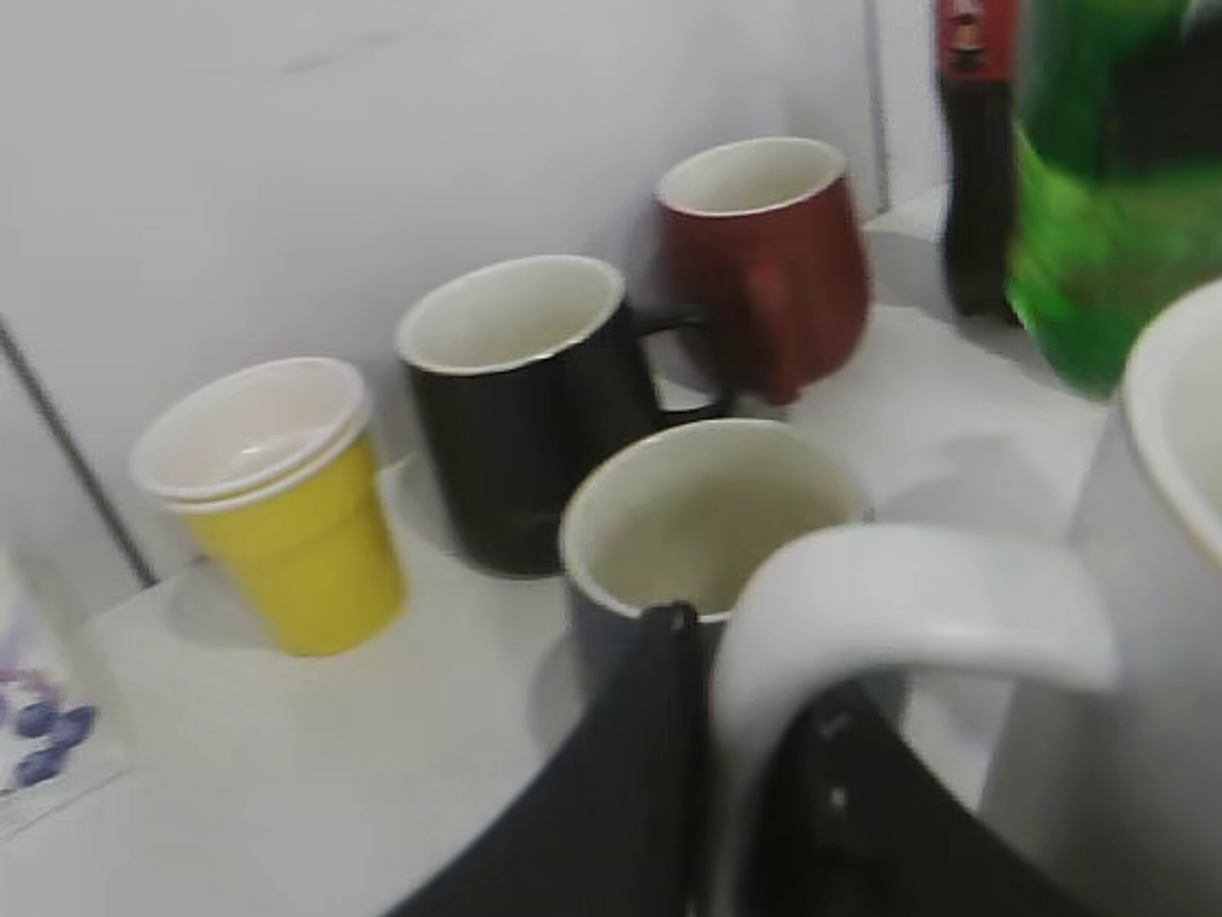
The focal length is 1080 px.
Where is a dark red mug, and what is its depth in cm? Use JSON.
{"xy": [763, 249], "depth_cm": 42.3}
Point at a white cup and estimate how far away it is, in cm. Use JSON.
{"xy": [1198, 766], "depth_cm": 9.0}
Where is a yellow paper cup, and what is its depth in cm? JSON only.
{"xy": [304, 544], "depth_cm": 34.8}
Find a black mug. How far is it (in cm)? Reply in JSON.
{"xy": [568, 368], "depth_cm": 36.0}
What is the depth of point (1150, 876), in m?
0.099
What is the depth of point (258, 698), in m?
0.367
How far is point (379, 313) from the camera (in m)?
0.450
